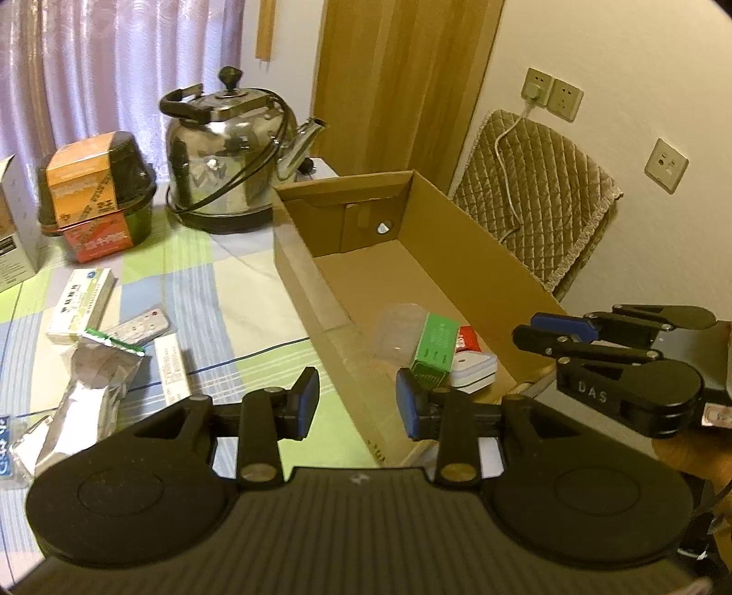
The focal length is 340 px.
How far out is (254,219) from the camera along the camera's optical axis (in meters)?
0.510

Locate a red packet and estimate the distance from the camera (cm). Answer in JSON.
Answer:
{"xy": [467, 339], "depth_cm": 40.6}

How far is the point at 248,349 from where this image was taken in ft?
1.227

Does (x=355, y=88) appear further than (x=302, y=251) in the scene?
Yes

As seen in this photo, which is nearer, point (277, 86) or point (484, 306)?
point (484, 306)

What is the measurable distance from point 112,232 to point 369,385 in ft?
1.415

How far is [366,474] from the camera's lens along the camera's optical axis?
6.0 centimetres

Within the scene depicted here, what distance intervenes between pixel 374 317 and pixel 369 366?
0.192 metres

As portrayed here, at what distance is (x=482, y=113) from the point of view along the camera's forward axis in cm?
83.8

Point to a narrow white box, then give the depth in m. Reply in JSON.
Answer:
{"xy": [173, 366], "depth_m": 0.300}

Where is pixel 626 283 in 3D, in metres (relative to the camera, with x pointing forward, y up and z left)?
(0.611, 0.019, -0.619)

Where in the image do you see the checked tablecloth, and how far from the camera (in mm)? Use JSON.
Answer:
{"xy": [238, 284], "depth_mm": 441}

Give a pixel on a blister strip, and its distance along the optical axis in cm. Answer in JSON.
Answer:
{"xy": [140, 326], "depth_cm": 35.1}

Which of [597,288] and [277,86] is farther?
[277,86]

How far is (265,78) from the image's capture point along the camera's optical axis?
2.856 feet

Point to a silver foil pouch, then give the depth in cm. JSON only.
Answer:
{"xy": [87, 403], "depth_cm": 22.6}

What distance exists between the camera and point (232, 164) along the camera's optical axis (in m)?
0.438

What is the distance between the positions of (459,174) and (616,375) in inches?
38.19

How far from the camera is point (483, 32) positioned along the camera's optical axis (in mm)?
665

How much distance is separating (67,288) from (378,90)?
0.726m

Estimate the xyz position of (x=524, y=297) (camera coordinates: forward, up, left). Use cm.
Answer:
(34.9, -0.6, -18.4)

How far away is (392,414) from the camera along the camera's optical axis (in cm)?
23.0

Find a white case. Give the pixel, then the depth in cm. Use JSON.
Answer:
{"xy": [474, 369], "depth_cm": 33.1}
